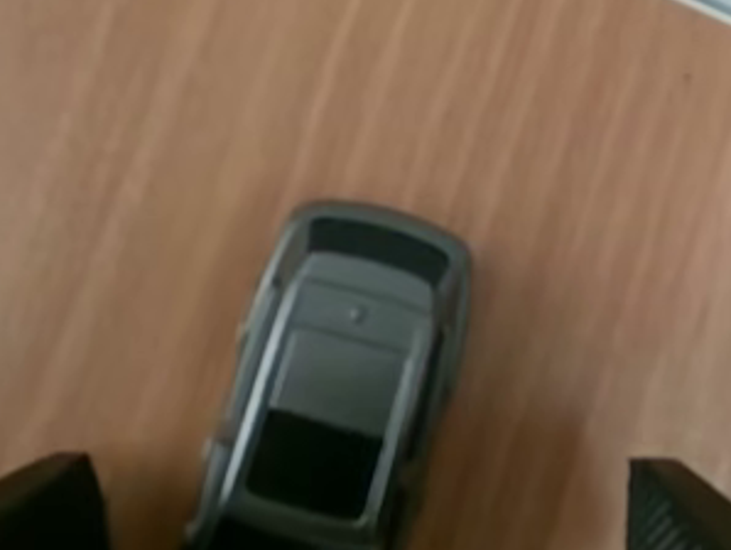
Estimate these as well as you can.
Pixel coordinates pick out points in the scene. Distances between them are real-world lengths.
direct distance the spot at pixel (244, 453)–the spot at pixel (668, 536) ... 4.8 cm.
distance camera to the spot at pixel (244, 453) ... 11.1 cm.
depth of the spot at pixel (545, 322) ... 13.4 cm.
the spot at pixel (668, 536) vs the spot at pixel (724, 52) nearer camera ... The spot at pixel (668, 536).
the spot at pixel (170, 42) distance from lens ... 13.2 cm.
